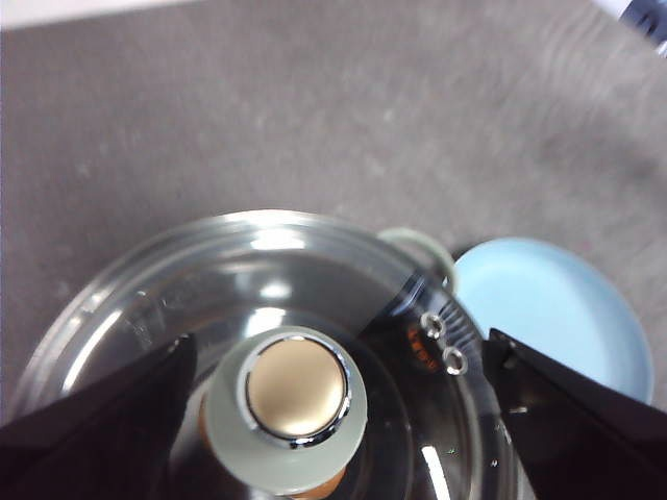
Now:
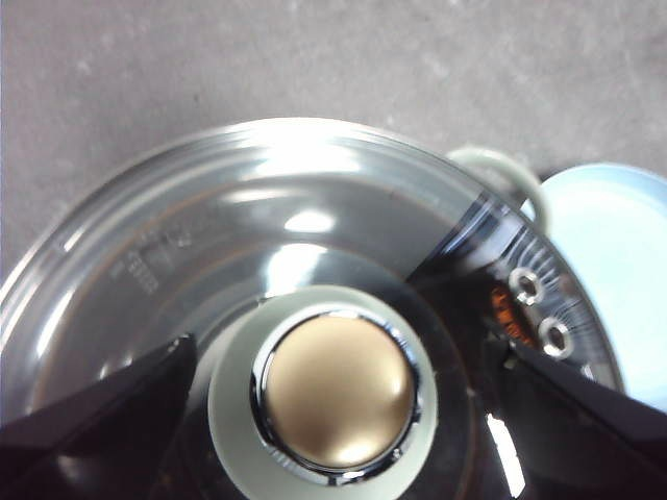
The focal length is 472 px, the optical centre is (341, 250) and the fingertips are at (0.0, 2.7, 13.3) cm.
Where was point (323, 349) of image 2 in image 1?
[286, 361]
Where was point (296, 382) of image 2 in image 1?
[270, 383]
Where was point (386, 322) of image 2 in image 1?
[333, 348]
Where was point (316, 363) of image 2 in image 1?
[280, 369]
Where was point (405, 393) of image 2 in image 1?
[340, 388]
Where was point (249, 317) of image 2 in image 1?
[233, 349]
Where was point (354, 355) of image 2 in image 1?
[306, 364]
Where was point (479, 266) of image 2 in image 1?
[405, 314]
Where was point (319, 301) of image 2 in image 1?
[284, 332]
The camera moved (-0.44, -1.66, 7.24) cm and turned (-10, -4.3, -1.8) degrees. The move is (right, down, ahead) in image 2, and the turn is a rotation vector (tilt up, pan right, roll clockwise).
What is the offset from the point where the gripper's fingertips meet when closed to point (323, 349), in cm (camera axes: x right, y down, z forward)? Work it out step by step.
In image 1: (286, 361)
Lens distortion: small
With the camera's turn undone = (286, 361) rotated by (10, 4.3, 1.8) degrees = (321, 275)
Shift in y = 275 - 349 = -74 px
Pixels from centre = 275 - 250 = 25 px
Depth = (focal length · move down - pixels from centre · move ahead) / shift = (472 · (-1.66) - 25 · 7.24) / (-74) = (-783.52 - 181) / (-74) = -964.52 / (-74) = 13.0 cm
Right of the camera = (x - centre x) · depth / focal length = (323 - 341) · 13.0 / 472 = -0.5 cm
Down from the camera = (y - centre y) · depth / focal length = (349 - 250) · 13.0 / 472 = 2.7 cm
Offset = (right, down, depth) - fingertips = (-0.5, 2.7, 13.0) - (0.0, 2.7, 13.3) = (-0.5, 0.0, -0.3) cm
Would closing now pinch that exact spot? yes
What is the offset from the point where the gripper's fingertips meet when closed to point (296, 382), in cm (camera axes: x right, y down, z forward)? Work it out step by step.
In image 1: (270, 383)
Lens distortion: small
With the camera's turn undone = (270, 383) rotated by (10, 4.3, 1.8) degrees = (305, 295)
Shift in y = 295 - 382 = -87 px
Pixels from centre = 295 - 250 = 45 px
Depth = (focal length · move down - pixels from centre · move ahead) / shift = (472 · (-1.66) - 45 · 7.24) / (-87) = (-783.52 - 325.8) / (-87) = -1109.32 / (-87) = 12.8 cm
Right of the camera = (x - centre x) · depth / focal length = (296 - 341) · 12.8 / 472 = -1.2 cm
Down from the camera = (y - centre y) · depth / focal length = (382 - 250) · 12.8 / 472 = 3.6 cm
Offset = (right, down, depth) - fingertips = (-1.2, 3.6, 12.8) - (0.0, 2.7, 13.3) = (-1.2, 0.9, -0.5) cm
Would closing now pinch that exact spot? yes
